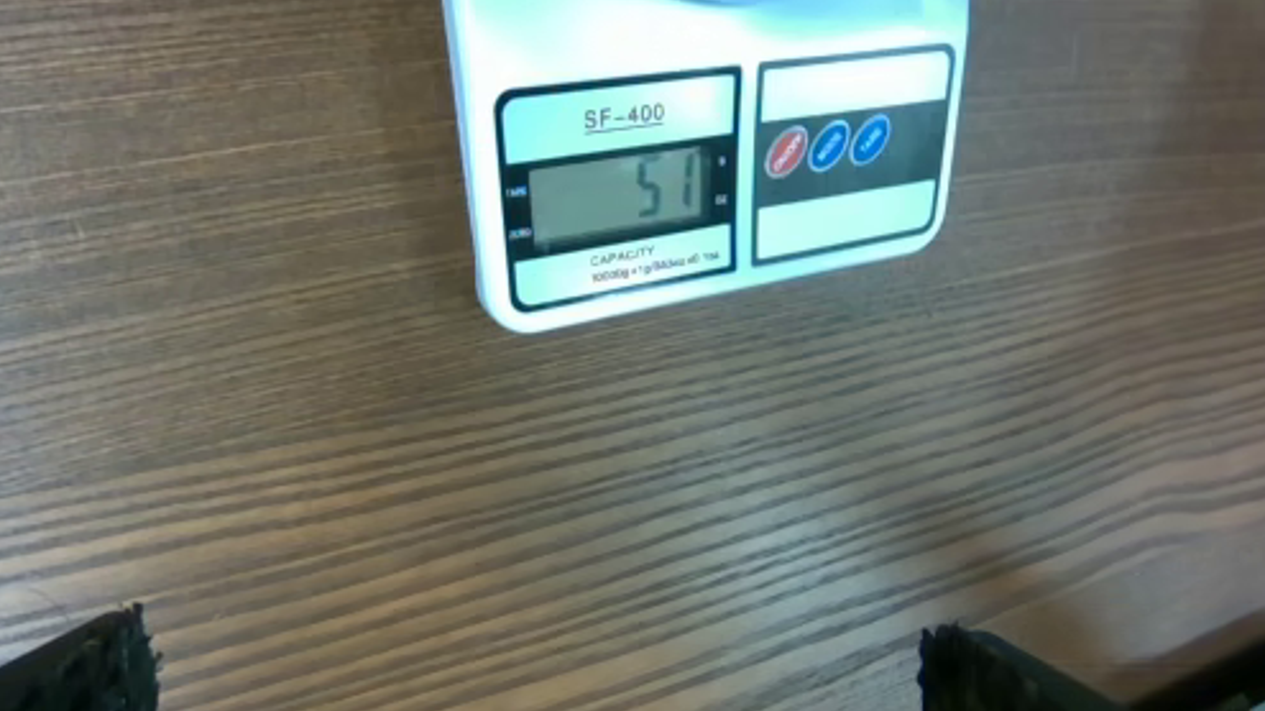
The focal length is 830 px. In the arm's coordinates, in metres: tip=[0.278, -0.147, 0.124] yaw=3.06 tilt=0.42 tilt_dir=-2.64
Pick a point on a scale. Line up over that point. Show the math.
Scale: at (706, 95)
Where the gripper would land: (372, 383)
Gap right in the image ≈ 0.084 m
Gap up in the image ≈ 0.074 m
Image right, in the arm's axes = (cos(yaw), sin(yaw)) = (cos(3.06), sin(3.06)) = (-0.997, 0.082)
Image up, in the arm's axes = (-sin(yaw), cos(yaw)) = (-0.082, -0.997)
Move = gap right × image right + gap up × image up = 0.084 × (-0.997, 0.082) + 0.074 × (-0.082, -0.997) = (-0.090, -0.067) m
Target = tip + move = (0.278, -0.147) + (-0.090, -0.067) = (0.188, -0.214) m
Distance to move = √((-0.090)² + (-0.067)²) = 0.112 m
Lined up before the move (within 0.02 m)? 0.112 ≥ 0.02, so no
